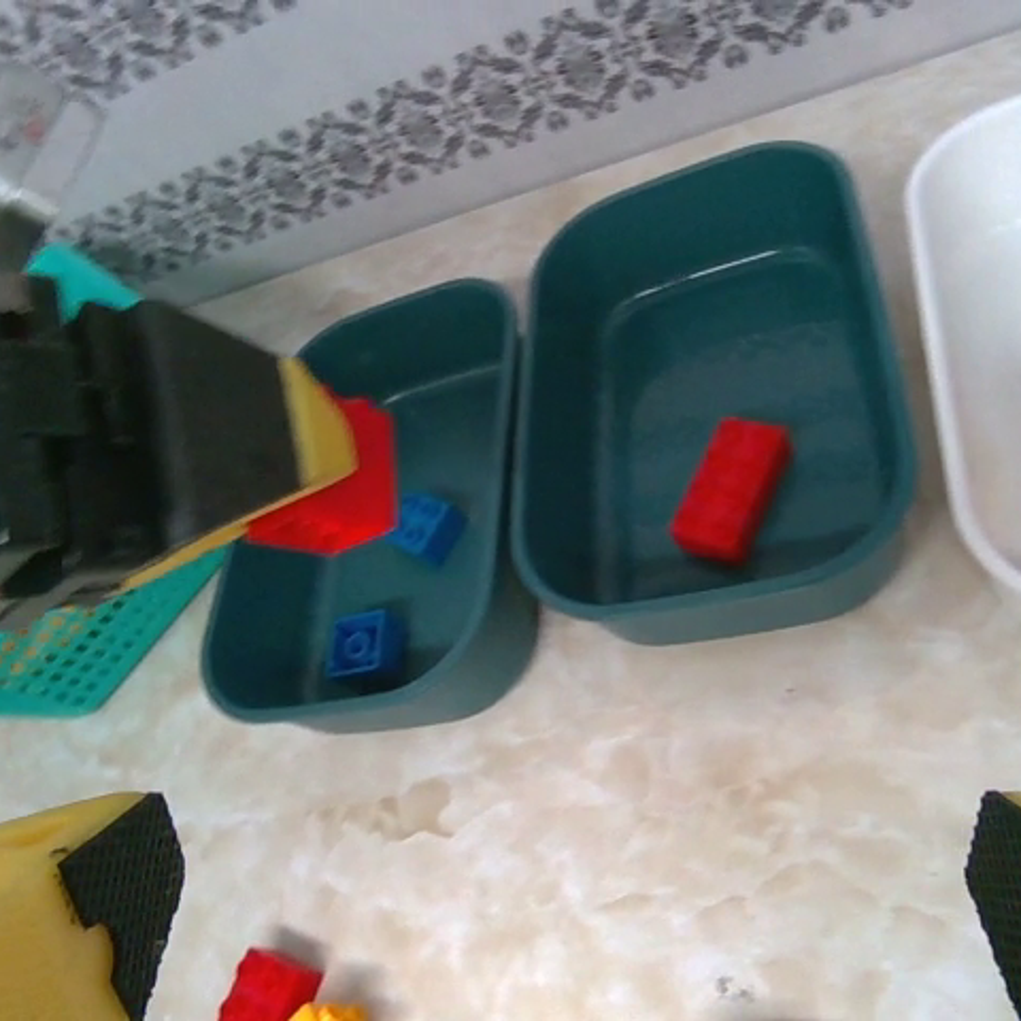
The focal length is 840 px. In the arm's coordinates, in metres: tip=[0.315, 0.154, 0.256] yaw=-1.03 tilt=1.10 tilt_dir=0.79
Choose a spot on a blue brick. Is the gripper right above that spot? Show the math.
Blue brick: at (428, 530)
Where the gripper would land: (893, 990)
Error right in the picture ≈ -0.186 m
Error up in the picture ≈ 0.218 m
Picture right, in the arm's axes = (cos(yaw), sin(yaw)) = (cos(-1.03), sin(-1.03)) = (0.515, -0.857)
Picture up, in the arm's axes = (-sin(yaw), cos(yaw)) = (0.857, 0.515)
Move = error right × picture right + error up × picture up = -0.186 × (0.515, -0.857) + 0.218 × (0.857, 0.515) = (0.091, 0.272) m
Target = tip + move = (0.315, 0.154) + (0.091, 0.272) = (0.406, 0.426) m
Distance to move = √(0.091² + 0.272²) = 0.287 m
Lined up (within 0.02 m)? 0.287 ≥ 0.02, so no
